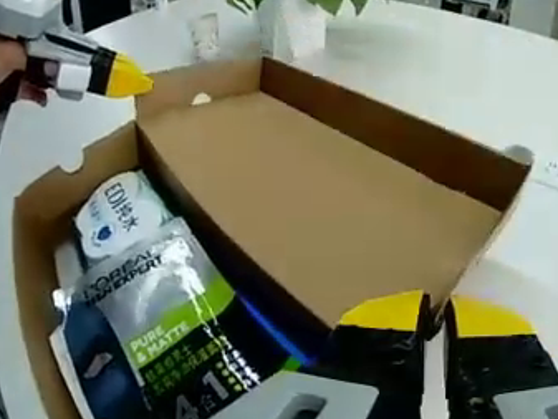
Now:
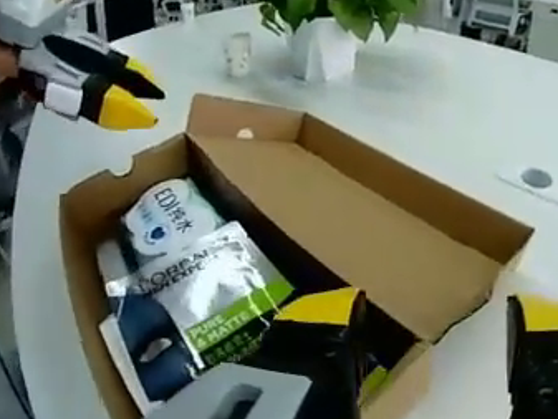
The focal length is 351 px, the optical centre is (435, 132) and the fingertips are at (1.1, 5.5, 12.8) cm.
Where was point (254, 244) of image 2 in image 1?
[197, 242]
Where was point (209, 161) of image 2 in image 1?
[154, 150]
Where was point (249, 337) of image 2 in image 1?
[188, 351]
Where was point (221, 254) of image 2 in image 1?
[163, 254]
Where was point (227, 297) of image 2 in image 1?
[168, 304]
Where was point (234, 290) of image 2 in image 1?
[174, 296]
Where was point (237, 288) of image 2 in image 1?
[178, 293]
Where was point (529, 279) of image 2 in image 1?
[498, 264]
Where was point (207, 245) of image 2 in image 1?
[151, 246]
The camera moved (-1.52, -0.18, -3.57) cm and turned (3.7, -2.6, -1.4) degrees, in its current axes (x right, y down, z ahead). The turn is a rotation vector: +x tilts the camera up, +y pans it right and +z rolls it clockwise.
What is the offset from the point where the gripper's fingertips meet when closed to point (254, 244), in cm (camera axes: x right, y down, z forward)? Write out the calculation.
In image 1: (197, 242)
Lens distortion: too large to triangulate
Depth ≈ 20.6 cm
Right of the camera ≈ -12.3 cm
Down from the camera ≈ 7.6 cm
Offset = (right, down, depth) - fingertips = (-12.3, 7.6, 20.6) - (1.1, 5.5, 12.8) = (-13.4, 2.1, 7.8) cm
Would closing now pinch that exact spot? no
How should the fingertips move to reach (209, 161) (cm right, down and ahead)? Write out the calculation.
In image 1: (154, 150)
Lens distortion: too large to triangulate
Depth ≈ 24.7 cm
Right of the camera ≈ -18.8 cm
Down from the camera ≈ 2.4 cm
Offset = (right, down, depth) - fingertips = (-18.8, 2.4, 24.7) - (1.1, 5.5, 12.8) = (-19.9, -3.1, 11.9) cm
Would closing now pinch that exact spot? no
